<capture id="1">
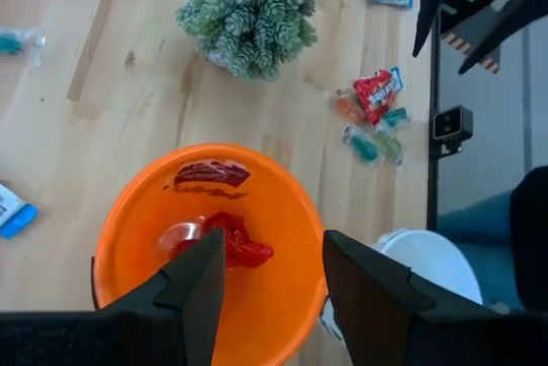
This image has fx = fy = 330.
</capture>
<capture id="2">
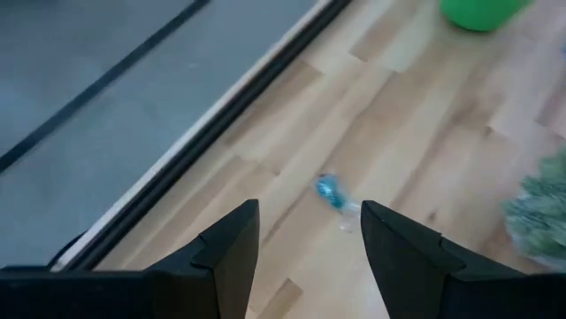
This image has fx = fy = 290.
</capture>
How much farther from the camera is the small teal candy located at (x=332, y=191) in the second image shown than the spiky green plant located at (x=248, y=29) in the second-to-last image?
1.9 inches.
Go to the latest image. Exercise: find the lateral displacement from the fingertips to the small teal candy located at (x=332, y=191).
1.8 inches to the right.
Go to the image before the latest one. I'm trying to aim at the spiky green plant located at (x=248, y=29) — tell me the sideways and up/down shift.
0.3 inches to the left and 3.5 inches up.
